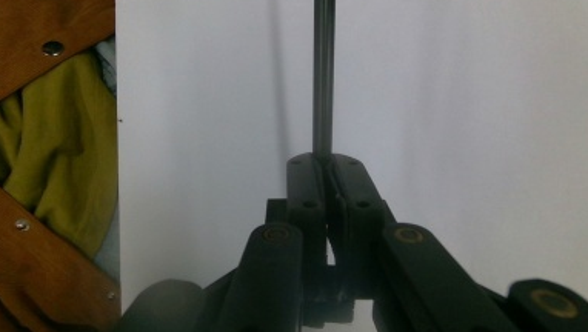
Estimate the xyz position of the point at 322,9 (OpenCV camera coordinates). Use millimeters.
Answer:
(8, -42, 88)

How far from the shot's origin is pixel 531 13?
0.578 ft

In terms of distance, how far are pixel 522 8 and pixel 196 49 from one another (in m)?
0.181

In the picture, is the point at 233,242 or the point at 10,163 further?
the point at 10,163

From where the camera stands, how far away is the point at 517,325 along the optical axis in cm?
5.4

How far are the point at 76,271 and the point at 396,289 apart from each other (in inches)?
10.95

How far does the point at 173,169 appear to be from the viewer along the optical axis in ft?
0.643

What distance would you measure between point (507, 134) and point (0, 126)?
1.061 feet

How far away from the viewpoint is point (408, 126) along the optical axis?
0.602 ft

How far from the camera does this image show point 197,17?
0.193 metres

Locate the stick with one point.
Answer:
(322, 69)

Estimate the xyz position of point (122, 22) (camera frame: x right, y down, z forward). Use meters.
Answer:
(-0.103, -0.086, 0.197)

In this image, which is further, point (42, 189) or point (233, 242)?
point (42, 189)

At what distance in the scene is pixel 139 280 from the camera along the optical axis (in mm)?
199

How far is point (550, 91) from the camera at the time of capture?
17.6 centimetres

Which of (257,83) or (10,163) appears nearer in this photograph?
(257,83)

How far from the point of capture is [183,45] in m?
0.194

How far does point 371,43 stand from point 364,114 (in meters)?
0.040
